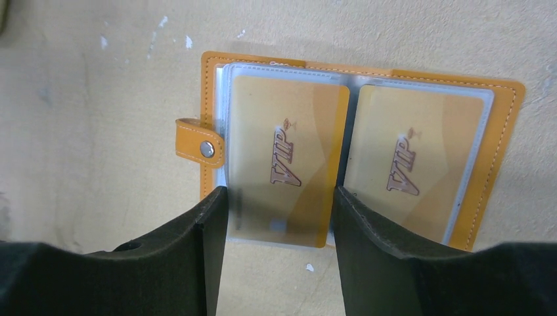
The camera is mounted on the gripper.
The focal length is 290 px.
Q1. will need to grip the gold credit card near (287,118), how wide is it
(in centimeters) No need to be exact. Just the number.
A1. 6

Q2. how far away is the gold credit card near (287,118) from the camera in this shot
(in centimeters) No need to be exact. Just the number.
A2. 14

